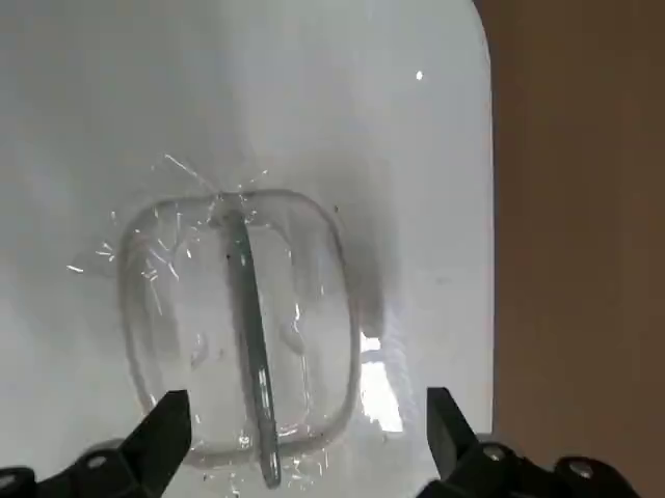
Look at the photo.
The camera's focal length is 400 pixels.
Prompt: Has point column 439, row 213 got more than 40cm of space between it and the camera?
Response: no

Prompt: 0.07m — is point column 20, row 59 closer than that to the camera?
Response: no

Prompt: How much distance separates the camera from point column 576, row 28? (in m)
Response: 0.182

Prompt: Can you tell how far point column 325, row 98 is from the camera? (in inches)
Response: 6.5

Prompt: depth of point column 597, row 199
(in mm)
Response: 201

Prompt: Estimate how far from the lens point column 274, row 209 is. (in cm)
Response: 17.2

